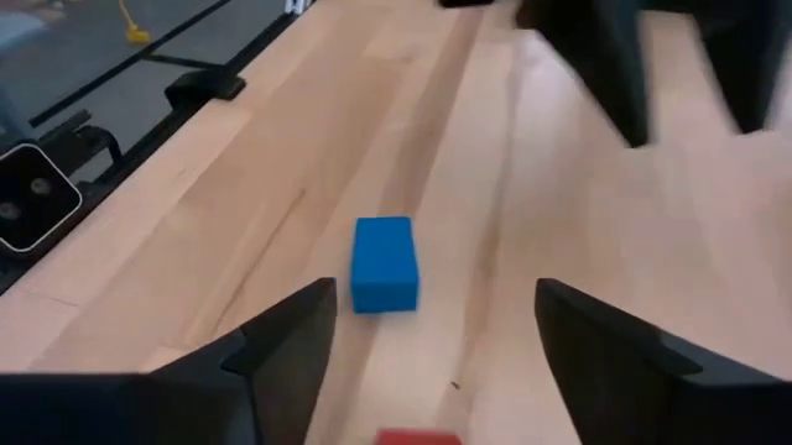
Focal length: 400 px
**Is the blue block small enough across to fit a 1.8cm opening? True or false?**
False

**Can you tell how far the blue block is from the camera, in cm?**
Maybe 18.2cm.

